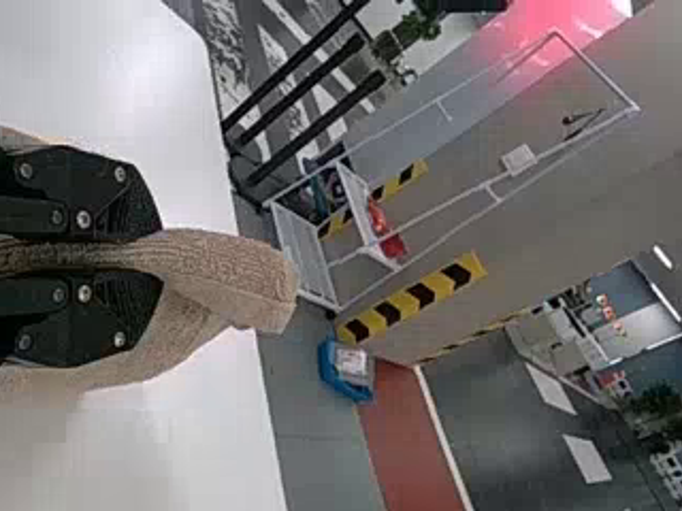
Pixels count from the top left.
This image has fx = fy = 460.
### How far into the scene is the point at (x=412, y=126), counting from the camera? Give it in centimetres. Just the number.
248

### How far does the point at (x=431, y=184) lie from the point of view of this shot? Give it in centimetres. Just the number.
237

### Along the viewing direction, how far away is the point at (x=446, y=403)? Give it in centimetres. Just the number.
320

### closest to cam between the point at (x=595, y=226) and the point at (x=508, y=433)?
point at (x=595, y=226)

### Estimate how far from the lens the point at (x=497, y=256) is. Give it in centimetres. Just the number.
206

### Check: the point at (x=84, y=118) nearer than 93 cm to camera? Answer yes or no.
yes

### what is distance between the point at (x=497, y=256) and the point at (x=431, y=184)
Give it in centimetres. Just the number.
53

